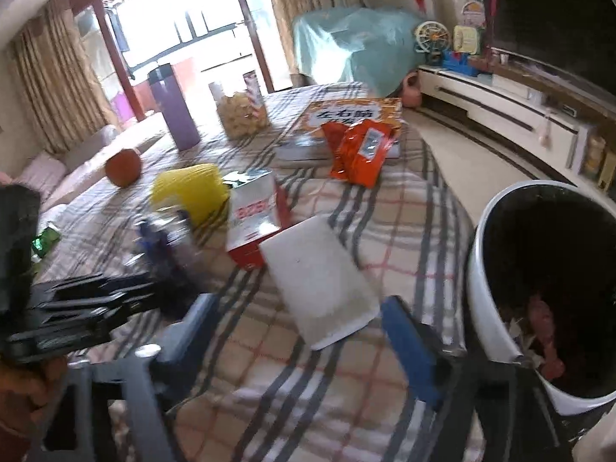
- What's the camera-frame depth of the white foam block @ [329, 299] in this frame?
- 15.2cm
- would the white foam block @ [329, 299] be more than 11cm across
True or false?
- false
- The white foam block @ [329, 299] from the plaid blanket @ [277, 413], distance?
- 7.7cm
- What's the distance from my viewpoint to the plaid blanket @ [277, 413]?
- 12.6cm
